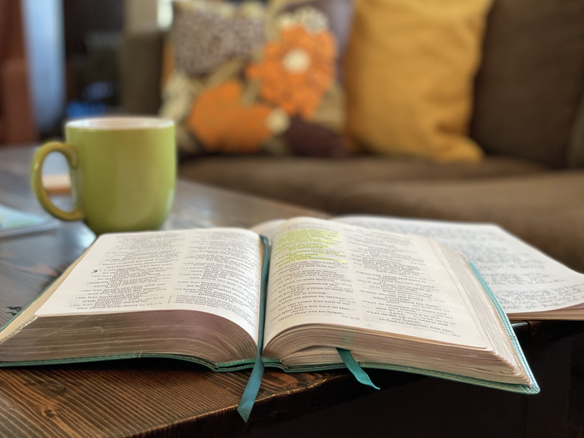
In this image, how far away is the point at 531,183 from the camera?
50.1 inches

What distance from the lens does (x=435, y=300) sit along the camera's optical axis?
18.1 inches

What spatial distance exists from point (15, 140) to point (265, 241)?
7.86 feet

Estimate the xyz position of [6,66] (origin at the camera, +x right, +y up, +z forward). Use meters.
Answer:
(-1.32, 0.71, 2.62)

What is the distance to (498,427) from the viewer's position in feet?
1.75

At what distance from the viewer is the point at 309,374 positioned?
0.41 meters

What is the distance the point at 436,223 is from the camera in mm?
716

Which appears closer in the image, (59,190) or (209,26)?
(59,190)

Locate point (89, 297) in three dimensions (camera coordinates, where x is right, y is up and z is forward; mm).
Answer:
(-158, -61, 441)

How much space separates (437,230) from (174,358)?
0.39 meters

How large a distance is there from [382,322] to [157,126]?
1.34 feet

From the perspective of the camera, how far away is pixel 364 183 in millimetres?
1336

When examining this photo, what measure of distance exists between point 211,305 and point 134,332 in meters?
0.06

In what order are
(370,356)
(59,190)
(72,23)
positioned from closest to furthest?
1. (370,356)
2. (59,190)
3. (72,23)

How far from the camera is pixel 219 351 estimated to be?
16.1 inches

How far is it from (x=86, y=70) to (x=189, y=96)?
2625mm

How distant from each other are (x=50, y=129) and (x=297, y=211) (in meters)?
2.47

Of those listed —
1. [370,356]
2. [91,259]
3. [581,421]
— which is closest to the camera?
[370,356]

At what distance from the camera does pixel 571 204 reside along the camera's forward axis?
3.52 feet

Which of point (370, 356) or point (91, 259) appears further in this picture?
point (91, 259)

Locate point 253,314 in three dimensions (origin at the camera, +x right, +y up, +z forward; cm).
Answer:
(-3, -7, 44)

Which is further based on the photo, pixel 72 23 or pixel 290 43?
pixel 72 23

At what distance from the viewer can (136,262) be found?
50cm
